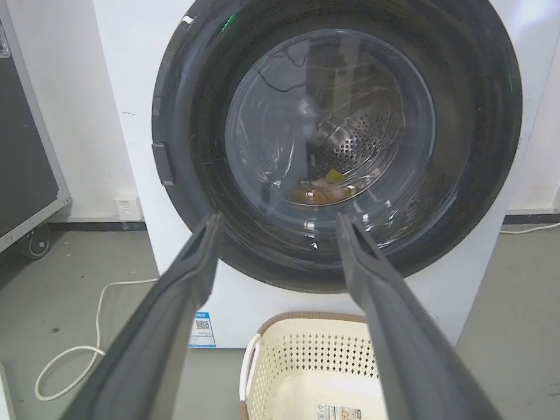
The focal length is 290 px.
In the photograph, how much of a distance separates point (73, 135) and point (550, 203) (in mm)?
1781

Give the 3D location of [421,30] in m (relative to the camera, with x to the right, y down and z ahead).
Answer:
(0.165, -0.211, 0.320)

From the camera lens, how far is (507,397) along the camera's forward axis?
54.2 cm

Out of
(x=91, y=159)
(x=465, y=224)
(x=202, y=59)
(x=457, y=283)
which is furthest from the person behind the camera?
(x=91, y=159)

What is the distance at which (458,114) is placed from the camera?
0.365m

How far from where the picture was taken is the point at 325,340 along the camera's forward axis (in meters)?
0.578

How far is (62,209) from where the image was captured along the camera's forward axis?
3.744ft

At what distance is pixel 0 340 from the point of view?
72.0cm

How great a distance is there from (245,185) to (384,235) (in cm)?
23.8

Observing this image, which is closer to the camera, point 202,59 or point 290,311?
point 202,59

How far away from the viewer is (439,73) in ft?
1.140

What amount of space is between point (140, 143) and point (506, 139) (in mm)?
508

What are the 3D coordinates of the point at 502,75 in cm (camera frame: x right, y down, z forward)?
(26.6, -16.1, 32.4)

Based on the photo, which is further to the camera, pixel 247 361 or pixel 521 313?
pixel 521 313

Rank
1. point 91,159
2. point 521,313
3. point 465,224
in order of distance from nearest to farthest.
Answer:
1. point 465,224
2. point 521,313
3. point 91,159

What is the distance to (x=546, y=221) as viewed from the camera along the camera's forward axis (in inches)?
41.19

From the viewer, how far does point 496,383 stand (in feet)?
1.863

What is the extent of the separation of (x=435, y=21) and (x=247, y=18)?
21.6 centimetres

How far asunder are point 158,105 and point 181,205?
0.146 metres

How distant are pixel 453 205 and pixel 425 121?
12.9 centimetres

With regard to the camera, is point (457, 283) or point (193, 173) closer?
point (193, 173)

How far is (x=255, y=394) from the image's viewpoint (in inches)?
18.95

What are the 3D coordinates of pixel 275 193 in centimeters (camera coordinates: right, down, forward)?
(-0.8, -2.7, 48.5)
